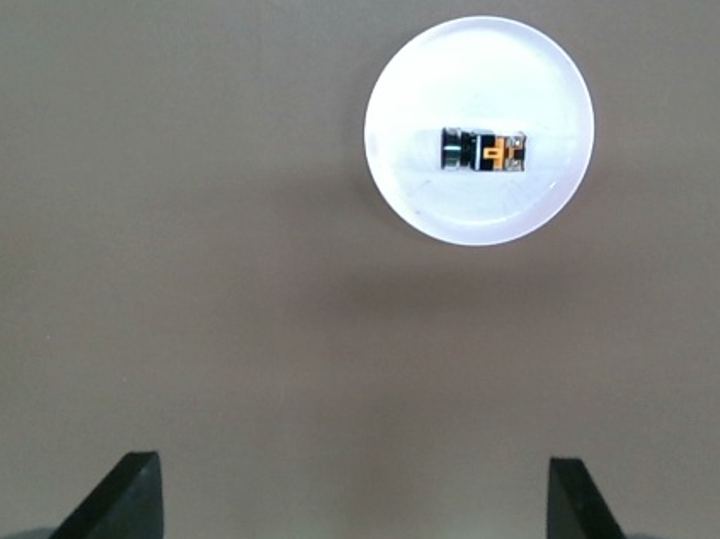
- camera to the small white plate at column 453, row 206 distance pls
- 55.8 cm
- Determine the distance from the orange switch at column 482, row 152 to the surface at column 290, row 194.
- 16.9 cm
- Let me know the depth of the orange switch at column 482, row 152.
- 51.0 cm
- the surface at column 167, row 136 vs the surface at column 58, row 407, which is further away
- the surface at column 58, row 407
